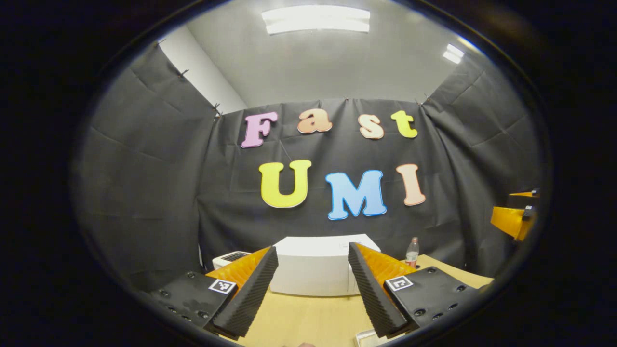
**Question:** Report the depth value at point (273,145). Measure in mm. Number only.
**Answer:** 1105

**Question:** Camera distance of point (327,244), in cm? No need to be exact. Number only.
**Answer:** 62

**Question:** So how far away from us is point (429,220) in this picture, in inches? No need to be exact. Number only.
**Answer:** 31

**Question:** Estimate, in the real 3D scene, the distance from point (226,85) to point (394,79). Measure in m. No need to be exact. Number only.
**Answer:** 2.83

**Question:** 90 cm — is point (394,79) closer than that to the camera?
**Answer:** Nope

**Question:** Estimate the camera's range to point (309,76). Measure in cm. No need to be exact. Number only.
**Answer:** 199

